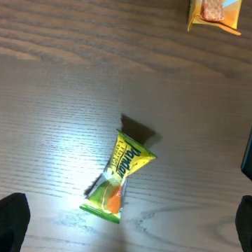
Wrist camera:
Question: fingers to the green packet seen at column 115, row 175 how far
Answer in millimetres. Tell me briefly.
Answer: Straight-line range from the fingertips to the green packet seen at column 115, row 175: 179 mm.

